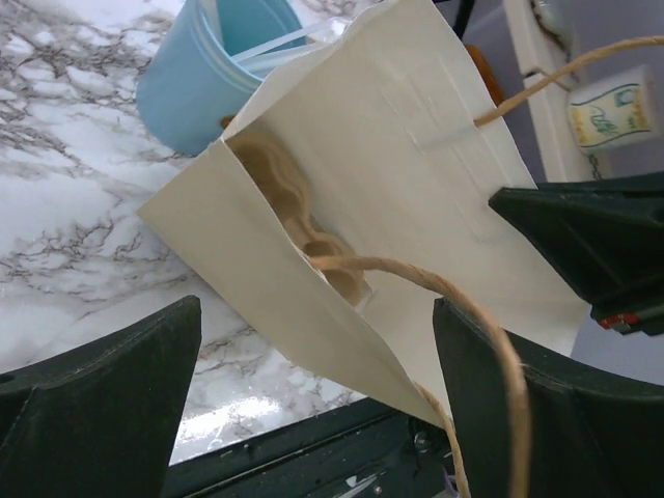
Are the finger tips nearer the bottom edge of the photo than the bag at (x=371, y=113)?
yes
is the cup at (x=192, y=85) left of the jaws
yes
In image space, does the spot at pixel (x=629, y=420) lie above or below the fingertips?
below
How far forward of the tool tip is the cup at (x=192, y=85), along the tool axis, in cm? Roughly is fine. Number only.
25
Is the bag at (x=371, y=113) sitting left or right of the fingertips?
right
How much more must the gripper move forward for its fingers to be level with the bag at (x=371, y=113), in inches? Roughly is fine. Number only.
5
